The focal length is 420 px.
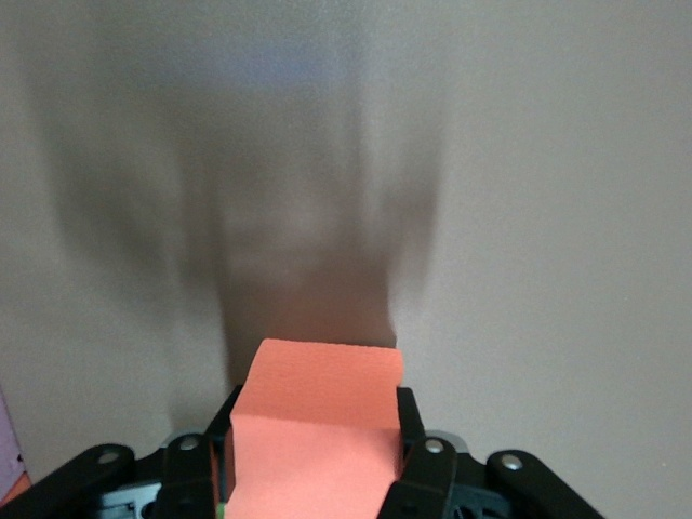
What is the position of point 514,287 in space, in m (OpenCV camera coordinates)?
(0.071, 0.010, 0.180)

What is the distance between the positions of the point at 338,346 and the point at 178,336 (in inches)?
2.62

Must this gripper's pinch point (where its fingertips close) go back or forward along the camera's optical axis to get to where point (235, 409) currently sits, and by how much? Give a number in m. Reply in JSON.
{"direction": "back", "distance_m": 0.032}

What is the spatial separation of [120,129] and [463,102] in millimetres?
122

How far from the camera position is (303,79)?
0.473 feet

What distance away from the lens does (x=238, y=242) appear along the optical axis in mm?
162

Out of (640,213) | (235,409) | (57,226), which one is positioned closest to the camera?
(235,409)

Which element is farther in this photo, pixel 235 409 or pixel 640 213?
pixel 640 213

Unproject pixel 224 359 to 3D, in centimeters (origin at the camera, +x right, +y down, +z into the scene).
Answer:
(-5.3, 4.1, 17.9)

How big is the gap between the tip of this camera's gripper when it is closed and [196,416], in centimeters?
6.3

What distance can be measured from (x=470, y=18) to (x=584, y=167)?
0.237 feet

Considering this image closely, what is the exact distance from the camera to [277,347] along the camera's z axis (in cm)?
17.2

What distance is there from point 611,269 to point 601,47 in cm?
9.0

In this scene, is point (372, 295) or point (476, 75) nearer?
point (476, 75)

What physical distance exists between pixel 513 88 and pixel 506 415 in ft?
0.490

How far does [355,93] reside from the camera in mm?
147

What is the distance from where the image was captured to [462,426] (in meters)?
0.204

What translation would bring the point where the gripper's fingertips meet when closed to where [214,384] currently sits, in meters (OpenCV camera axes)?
(-0.049, -0.010, 0.018)

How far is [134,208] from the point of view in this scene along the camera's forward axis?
15.4 centimetres

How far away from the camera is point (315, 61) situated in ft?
0.468

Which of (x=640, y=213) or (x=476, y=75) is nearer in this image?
(x=476, y=75)

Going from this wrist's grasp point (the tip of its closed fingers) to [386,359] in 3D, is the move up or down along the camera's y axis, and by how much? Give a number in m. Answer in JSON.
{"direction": "up", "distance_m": 0.023}

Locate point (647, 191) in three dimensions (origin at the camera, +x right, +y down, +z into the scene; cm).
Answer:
(12.2, -3.0, 17.1)

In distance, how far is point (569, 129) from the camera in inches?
6.25

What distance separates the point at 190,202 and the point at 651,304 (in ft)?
0.670

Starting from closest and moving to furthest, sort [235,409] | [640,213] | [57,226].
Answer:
[235,409], [57,226], [640,213]

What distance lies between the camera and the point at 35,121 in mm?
141
